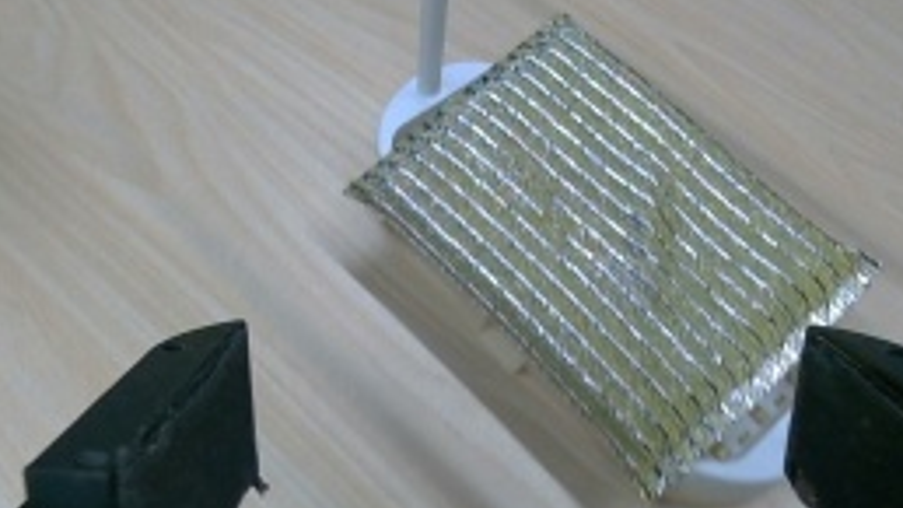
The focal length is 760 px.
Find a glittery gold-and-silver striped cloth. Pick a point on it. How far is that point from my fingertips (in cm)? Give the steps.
Where the fingertips would meet: pixel (514, 366), depth ≈ 11.2 cm
Glittery gold-and-silver striped cloth: pixel (649, 268), depth ≈ 21.4 cm
Forward = object depth - fingertip depth = 21.4 - 11.2 = 10.2 cm
Right of the fingertips ≈ 4.6 cm
Down from the fingertips ≈ -2.2 cm
Distance = √(forward² + right² + down²) = √(10.2² + 4.6² + (-2.2)²) = 11.4 cm
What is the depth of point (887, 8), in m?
0.325
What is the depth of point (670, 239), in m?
0.217
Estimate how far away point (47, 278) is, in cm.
24.2
